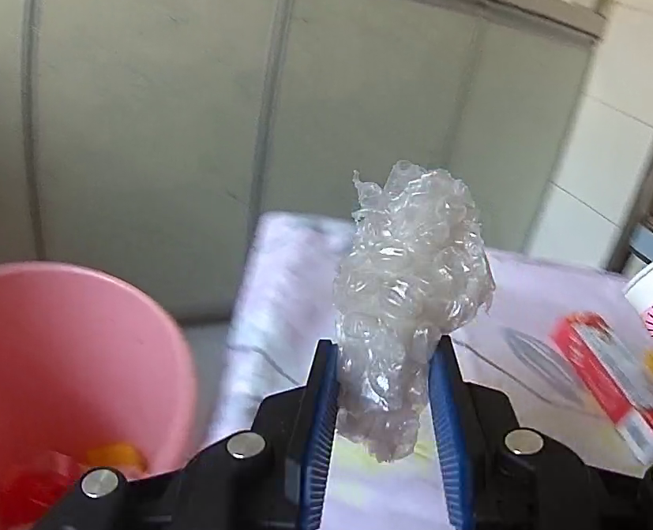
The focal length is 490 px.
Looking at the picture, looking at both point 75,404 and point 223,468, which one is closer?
point 223,468

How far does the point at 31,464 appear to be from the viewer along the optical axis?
33.6 cm

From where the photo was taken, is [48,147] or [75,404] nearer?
[75,404]

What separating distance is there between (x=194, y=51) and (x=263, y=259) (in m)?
0.447

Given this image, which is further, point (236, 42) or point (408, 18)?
point (408, 18)

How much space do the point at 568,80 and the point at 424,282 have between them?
3.609ft

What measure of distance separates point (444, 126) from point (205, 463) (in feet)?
3.090

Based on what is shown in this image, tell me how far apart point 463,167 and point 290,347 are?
32.00 inches

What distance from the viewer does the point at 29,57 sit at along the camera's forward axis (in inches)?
22.48

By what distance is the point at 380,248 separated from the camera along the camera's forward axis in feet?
0.463

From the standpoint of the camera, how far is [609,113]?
967 mm

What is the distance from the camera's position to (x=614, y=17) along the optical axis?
0.890m

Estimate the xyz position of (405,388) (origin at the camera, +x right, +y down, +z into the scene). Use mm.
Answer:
(18, 30, 113)

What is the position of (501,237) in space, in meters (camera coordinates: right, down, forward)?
(0.449, -0.069, 1.196)

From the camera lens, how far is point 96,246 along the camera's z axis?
0.786m

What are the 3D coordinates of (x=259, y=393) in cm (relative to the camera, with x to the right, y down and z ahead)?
(-3.9, 7.3, 27.0)

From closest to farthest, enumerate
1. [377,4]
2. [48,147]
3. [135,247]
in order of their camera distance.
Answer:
[48,147], [377,4], [135,247]

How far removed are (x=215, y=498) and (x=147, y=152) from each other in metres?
0.749

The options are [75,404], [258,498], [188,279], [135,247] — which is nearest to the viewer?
[258,498]

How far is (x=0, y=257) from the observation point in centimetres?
71.5

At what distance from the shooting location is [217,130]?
0.763 meters

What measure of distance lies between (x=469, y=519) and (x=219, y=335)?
951 millimetres

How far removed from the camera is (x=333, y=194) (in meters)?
0.921
